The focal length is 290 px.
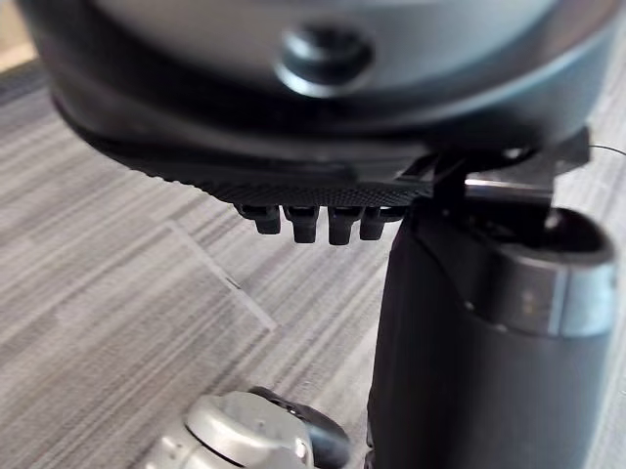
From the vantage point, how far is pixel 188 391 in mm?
521

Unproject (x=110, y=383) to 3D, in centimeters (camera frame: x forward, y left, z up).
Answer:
(50.9, 37.6, -23.2)

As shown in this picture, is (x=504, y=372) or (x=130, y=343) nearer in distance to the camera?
(x=504, y=372)

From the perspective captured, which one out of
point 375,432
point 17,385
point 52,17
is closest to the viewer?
point 52,17

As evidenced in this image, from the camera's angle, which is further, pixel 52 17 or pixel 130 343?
pixel 130 343

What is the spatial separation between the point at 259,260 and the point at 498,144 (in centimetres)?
60.0

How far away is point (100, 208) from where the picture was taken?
61.9 centimetres

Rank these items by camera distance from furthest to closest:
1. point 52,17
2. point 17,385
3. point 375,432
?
point 17,385
point 375,432
point 52,17

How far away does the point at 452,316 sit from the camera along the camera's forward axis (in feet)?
0.16

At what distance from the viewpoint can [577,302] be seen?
0.04 meters

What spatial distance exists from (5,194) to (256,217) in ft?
2.65

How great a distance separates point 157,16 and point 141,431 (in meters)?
0.63

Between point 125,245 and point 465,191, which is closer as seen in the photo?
point 465,191

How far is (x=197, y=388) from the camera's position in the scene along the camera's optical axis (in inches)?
20.61

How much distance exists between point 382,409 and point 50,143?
91.4cm

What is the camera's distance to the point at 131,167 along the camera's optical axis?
0.06m

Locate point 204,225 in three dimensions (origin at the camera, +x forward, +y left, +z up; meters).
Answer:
(0.636, 0.263, 0.056)

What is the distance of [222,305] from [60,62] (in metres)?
0.58

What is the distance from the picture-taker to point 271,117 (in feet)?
0.16

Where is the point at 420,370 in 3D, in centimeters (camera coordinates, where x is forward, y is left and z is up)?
(5.5, -1.8, -2.2)

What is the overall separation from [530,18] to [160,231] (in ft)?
2.27

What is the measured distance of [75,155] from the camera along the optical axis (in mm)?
654

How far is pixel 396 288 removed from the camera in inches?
2.50
